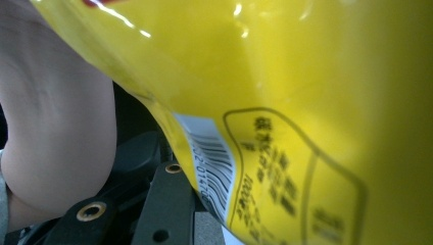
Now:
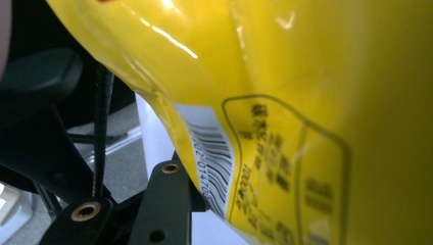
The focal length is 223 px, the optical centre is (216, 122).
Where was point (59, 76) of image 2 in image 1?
[151, 155]
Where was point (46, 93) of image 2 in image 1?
[143, 170]
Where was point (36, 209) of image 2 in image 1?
out of view
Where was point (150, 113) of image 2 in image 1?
hidden
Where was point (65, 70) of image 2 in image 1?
[154, 150]
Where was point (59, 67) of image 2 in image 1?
[150, 148]
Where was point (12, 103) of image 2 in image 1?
[122, 180]
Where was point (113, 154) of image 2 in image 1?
hidden
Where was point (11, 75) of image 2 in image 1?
[121, 158]
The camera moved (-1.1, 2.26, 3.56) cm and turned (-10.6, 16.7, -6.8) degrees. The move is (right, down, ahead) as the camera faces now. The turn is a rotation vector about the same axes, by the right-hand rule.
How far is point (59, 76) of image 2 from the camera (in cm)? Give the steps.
In image 1: (151, 155)
Lens distortion: small
Without the rotation = (151, 155) rotated by (10.6, -16.7, 6.8) degrees = (71, 102)
Shift in y = 102 − 76 = 26 px
Pixels from centre = 102 − 122 = -20 px
Depth = (focal length × move down − pixels from centre × move ahead) / shift = (223 × 2.26 − (-20) × 3.56) / 26 = (503.98 − (-71.2)) / 26 = 575.18 / 26 = 22.1 cm
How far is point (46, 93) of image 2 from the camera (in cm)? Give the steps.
In image 1: (143, 170)
Lens distortion: small
Without the rotation = (143, 170) rotated by (10.6, -16.7, 6.8) degrees = (60, 118)
Shift in y = 118 − 93 = 25 px
Pixels from centre = 118 − 122 = -4 px
Depth = (focal length × move down − pixels from centre × move ahead) / shift = (223 × 2.26 − (-4) × 3.56) / 25 = (503.98 − (-14.24)) / 25 = 518.22 / 25 = 20.7 cm
